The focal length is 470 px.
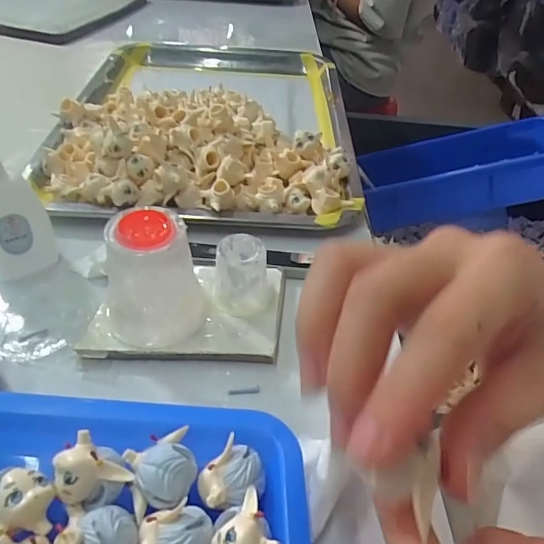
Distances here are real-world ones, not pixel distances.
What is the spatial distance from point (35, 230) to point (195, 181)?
118mm

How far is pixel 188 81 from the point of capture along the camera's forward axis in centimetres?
56.6

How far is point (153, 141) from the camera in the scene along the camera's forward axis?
0.35 metres

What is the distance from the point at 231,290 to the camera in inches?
10.63

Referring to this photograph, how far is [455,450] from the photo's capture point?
130 millimetres

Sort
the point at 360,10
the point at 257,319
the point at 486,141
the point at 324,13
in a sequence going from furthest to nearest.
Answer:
the point at 324,13 > the point at 360,10 > the point at 486,141 > the point at 257,319

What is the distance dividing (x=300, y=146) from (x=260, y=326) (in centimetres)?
16.7

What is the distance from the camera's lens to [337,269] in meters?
0.15

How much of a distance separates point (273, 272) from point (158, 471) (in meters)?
0.15

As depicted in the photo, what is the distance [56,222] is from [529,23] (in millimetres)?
2636

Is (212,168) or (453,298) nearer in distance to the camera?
(453,298)

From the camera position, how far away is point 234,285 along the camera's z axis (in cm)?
26.7

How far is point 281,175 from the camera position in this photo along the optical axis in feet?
1.23

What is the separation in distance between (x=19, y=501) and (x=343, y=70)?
1.09 metres

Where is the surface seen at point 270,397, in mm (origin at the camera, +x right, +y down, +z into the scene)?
(-1, 67, 250)

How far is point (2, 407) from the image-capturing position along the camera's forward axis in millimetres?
192

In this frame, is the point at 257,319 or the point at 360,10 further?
the point at 360,10

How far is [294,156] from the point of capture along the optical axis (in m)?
0.37

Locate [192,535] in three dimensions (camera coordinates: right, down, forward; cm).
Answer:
(-2.9, 9.6, 17.1)

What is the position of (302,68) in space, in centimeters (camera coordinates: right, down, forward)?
(3.8, -25.0, 57.9)

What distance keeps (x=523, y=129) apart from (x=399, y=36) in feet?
1.31

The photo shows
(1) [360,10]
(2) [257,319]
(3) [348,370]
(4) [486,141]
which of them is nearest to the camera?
(3) [348,370]
